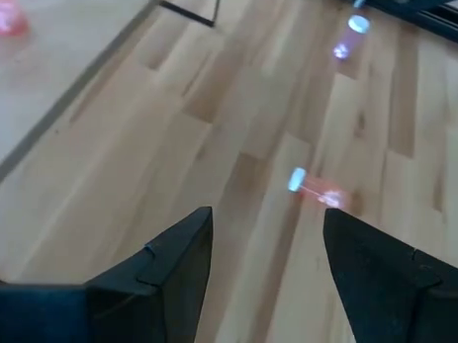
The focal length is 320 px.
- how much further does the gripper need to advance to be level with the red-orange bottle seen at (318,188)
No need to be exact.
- Around 25 cm to go.
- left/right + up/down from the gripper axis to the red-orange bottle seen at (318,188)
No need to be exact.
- You'd move 7 cm right and 10 cm down.
